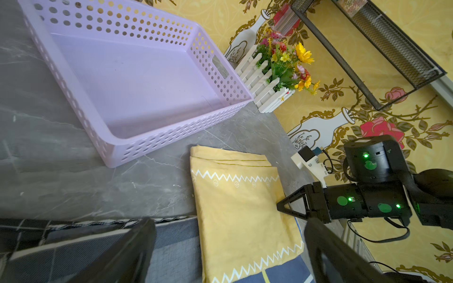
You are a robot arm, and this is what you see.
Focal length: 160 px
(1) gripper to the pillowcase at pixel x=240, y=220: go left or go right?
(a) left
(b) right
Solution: b
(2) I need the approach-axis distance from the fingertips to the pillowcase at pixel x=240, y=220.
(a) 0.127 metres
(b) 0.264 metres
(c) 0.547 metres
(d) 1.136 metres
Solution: a
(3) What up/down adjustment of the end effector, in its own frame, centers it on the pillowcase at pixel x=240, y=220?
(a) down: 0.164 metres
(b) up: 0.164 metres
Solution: a
